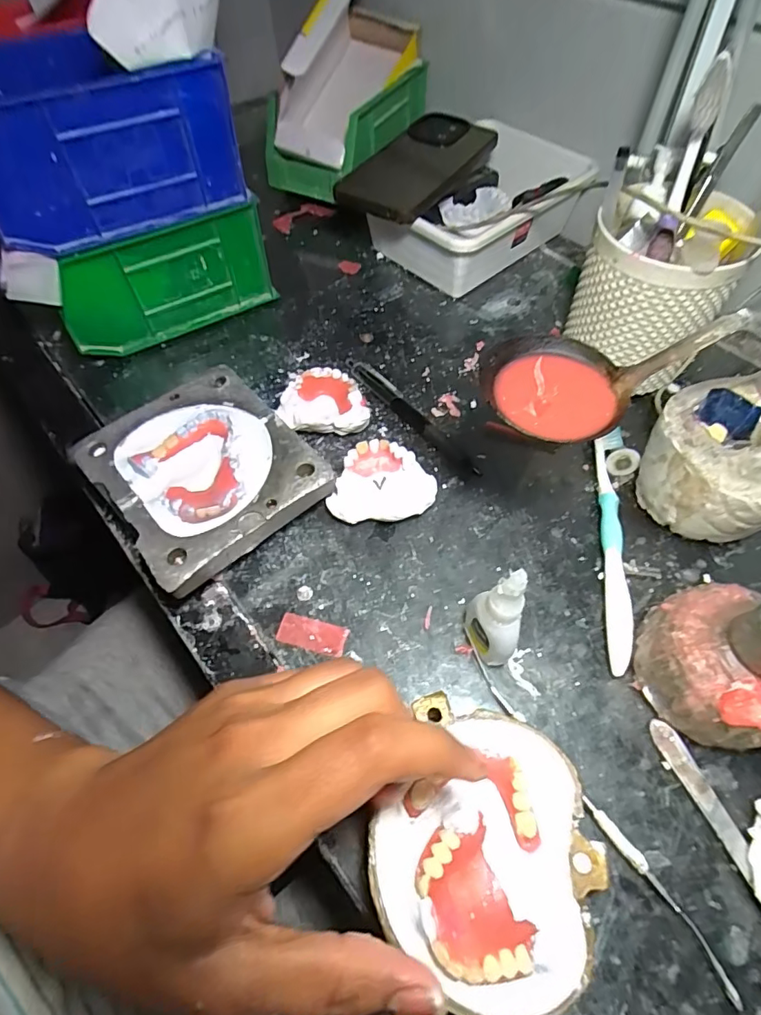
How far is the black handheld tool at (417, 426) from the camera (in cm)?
37.3
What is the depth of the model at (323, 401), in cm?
36.7
